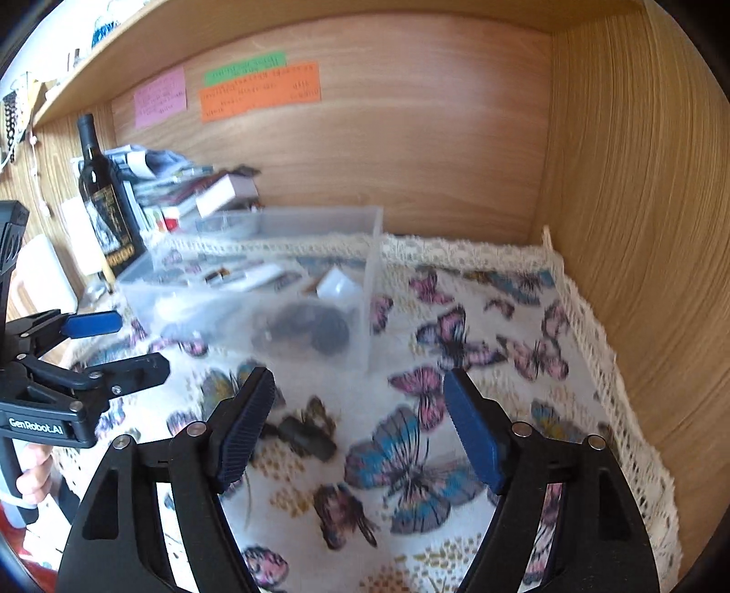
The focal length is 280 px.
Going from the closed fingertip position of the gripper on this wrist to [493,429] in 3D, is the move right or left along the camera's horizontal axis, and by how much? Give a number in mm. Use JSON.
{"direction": "right", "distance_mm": 39}

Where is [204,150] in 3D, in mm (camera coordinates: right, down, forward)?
(-259, -256, 373)

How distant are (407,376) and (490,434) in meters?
0.14

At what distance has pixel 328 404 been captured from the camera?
196 millimetres

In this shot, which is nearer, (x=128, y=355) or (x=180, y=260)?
(x=128, y=355)

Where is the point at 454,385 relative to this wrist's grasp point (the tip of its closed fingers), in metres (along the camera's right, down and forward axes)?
(0.036, -0.005, -0.029)

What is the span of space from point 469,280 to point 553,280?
106 mm

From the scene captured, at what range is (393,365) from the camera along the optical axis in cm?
22.2

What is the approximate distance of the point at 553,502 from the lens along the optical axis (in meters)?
0.11

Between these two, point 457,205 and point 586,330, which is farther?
point 457,205

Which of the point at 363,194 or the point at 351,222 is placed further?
the point at 363,194

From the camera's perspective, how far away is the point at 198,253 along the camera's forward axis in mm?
355

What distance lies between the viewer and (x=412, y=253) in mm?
344

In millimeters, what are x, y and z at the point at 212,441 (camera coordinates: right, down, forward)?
(-41, 39, 65)

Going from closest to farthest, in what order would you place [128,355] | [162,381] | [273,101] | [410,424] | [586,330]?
[162,381] → [410,424] → [586,330] → [128,355] → [273,101]

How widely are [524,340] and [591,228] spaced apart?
0.14m

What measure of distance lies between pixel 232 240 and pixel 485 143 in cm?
36.7

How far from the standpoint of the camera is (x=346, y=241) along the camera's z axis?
1.148ft

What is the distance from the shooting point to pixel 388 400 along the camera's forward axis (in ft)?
0.65

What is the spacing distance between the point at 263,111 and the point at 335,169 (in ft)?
0.48

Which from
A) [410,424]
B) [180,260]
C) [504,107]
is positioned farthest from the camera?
[180,260]

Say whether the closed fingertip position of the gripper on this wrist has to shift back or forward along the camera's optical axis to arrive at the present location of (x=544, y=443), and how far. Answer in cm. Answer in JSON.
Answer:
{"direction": "back", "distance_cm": 6.7}

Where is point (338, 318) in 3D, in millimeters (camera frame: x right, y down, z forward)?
(-13, 10, 185)

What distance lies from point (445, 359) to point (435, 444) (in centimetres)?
7.8

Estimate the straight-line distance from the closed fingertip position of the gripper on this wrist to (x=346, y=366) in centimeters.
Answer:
9.3

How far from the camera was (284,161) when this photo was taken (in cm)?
37.5

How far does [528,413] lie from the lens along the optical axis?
17.3cm
